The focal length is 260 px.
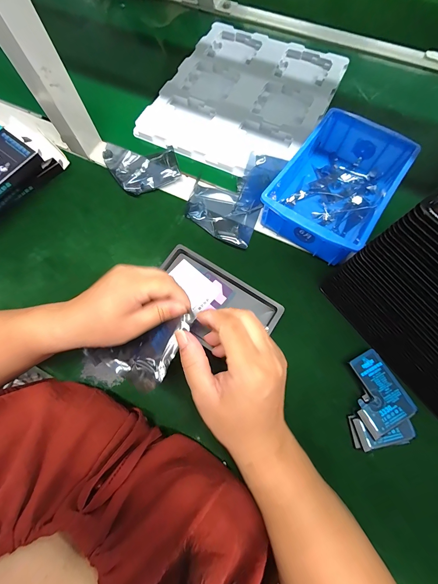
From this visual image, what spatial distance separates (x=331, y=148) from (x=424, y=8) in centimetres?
49.9

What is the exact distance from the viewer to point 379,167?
1.280 feet

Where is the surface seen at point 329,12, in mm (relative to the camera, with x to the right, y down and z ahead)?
(247, -629, 565)

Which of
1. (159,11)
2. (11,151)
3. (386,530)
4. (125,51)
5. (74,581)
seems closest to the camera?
(74,581)

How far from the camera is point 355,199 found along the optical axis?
1.250ft

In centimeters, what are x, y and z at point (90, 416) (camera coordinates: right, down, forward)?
(-11.6, 11.1, 23.3)

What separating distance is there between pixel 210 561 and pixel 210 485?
0.046 metres

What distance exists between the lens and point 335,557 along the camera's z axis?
20.8 centimetres

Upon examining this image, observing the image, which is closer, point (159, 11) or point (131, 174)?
point (131, 174)

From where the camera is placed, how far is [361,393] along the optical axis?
30.1 centimetres

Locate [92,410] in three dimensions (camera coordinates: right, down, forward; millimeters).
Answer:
(-118, 108, 240)

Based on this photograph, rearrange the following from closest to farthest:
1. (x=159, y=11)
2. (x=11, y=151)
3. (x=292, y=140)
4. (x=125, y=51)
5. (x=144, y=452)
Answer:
1. (x=144, y=452)
2. (x=11, y=151)
3. (x=292, y=140)
4. (x=125, y=51)
5. (x=159, y=11)

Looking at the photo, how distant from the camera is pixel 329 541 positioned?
21.0cm

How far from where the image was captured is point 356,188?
0.389 metres

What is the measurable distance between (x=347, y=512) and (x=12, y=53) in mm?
724

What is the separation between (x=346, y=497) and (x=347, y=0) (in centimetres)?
93.0

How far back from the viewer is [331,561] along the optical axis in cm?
20.6

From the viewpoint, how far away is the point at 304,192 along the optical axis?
385mm

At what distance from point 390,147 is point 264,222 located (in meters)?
0.206

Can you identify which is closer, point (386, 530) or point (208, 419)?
point (208, 419)

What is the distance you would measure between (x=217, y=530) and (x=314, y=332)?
22.2cm

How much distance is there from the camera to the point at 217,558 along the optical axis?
0.200 metres

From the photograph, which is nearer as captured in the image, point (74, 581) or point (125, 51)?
point (74, 581)
